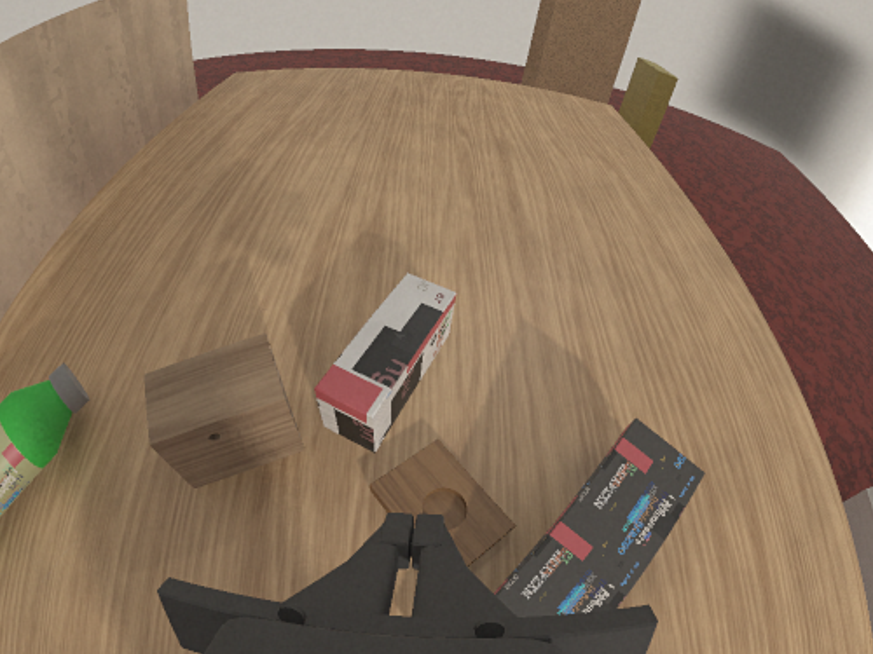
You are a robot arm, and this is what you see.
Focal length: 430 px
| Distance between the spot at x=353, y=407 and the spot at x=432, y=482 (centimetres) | 5.6 |
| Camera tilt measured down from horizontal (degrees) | 48 |
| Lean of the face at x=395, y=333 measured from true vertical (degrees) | 90 |
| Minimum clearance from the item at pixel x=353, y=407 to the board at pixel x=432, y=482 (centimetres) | 1.6 |
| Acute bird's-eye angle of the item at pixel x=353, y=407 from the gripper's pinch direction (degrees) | 67 |
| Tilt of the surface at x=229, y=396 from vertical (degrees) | 90 |
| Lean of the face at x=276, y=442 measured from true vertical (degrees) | 0 |
